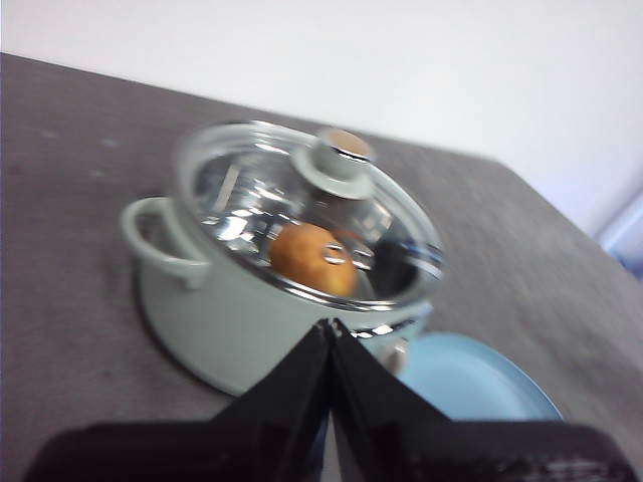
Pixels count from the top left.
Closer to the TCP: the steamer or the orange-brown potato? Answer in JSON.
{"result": "steamer"}
